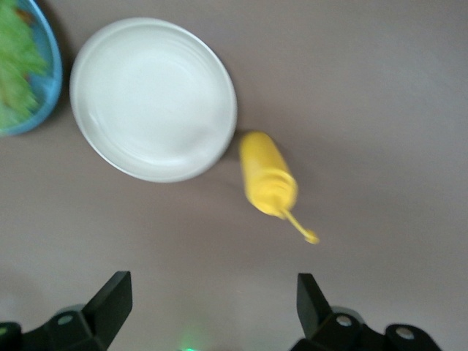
**how much do we translate the arm in the plane perpendicular to the gripper's axis to target the blue plate at (x=46, y=85)
(Unit: cm)**
Left: 21.7 cm, up: 14.8 cm.

**From the tips of the fingers, how far forward along the approach axis is the blue plate at (x=46, y=85)? (Unit: cm)**
19.7 cm.

